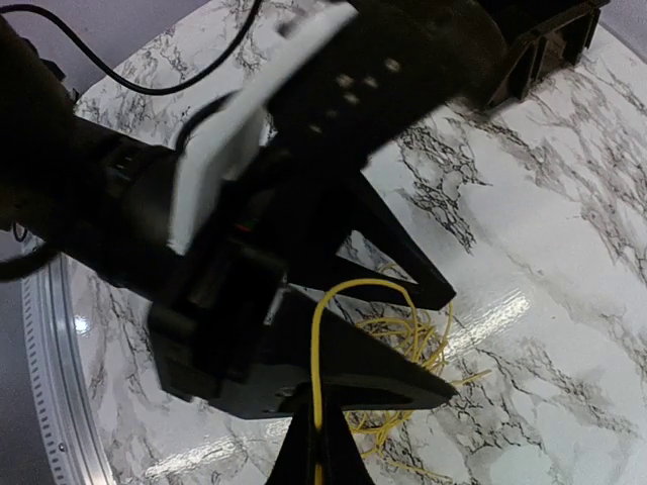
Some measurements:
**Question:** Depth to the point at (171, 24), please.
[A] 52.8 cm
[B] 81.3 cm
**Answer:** A

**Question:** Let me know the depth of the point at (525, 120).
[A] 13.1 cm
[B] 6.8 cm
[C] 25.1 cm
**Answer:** C

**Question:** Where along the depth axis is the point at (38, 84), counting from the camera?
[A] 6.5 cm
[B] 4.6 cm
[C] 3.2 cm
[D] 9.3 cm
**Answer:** A

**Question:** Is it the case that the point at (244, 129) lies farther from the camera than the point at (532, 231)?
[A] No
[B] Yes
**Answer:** A

